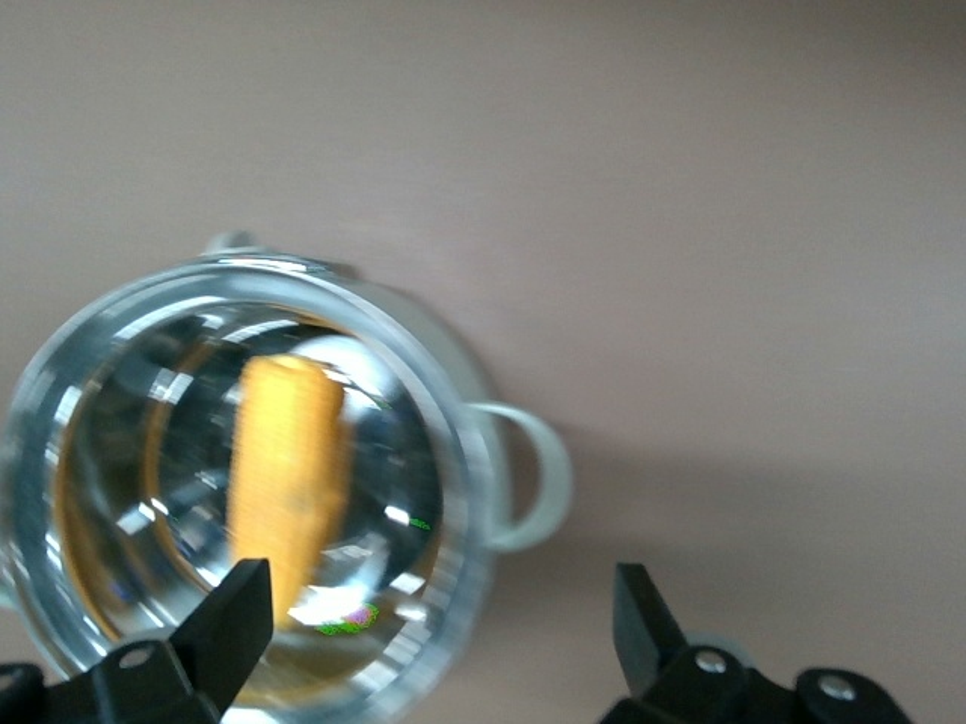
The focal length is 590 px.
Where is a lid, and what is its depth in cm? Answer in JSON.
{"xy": [123, 438], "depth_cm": 32.2}
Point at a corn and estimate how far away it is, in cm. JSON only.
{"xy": [290, 475], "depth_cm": 31.2}
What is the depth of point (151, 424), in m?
0.33
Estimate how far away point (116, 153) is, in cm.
40.1
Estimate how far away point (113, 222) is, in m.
0.40
